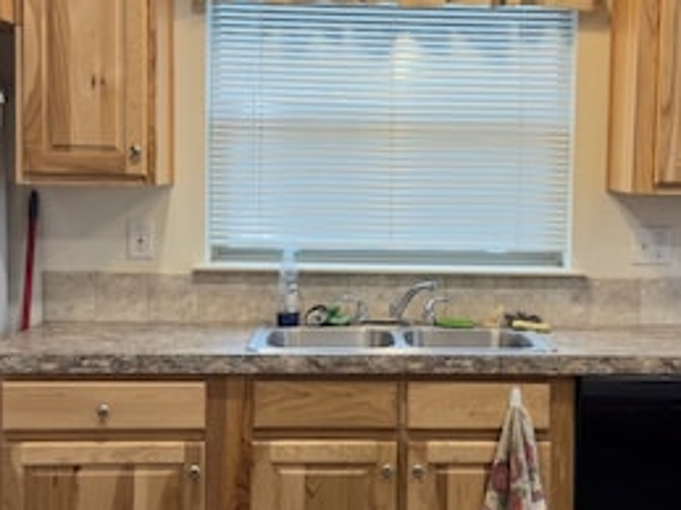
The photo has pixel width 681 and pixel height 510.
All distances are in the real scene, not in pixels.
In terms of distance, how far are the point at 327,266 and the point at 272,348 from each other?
0.53 metres

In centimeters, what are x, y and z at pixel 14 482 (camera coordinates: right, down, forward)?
(-84, 58, 248)

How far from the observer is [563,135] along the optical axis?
3020 mm

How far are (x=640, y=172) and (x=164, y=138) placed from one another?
1449 mm

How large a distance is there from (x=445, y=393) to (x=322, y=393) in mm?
326

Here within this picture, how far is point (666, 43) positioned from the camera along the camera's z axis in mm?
2637

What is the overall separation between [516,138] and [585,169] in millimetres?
249

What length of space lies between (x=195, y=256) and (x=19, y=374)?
755mm

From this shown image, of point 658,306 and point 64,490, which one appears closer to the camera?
point 64,490

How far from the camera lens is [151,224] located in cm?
305

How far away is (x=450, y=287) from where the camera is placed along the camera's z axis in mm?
3029

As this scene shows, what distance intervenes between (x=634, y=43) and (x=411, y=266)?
993 mm

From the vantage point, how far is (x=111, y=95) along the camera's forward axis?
2.70 meters

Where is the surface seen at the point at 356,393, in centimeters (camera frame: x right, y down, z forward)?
(5, 36, 245)

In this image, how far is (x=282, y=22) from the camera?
3.01 m

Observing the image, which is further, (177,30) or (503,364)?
(177,30)

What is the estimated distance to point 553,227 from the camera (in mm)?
3046

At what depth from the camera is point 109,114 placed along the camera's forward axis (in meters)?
2.71

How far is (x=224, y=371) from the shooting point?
2.46 metres

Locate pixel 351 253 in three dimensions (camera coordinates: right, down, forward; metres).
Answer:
(0.04, -0.01, 3.09)
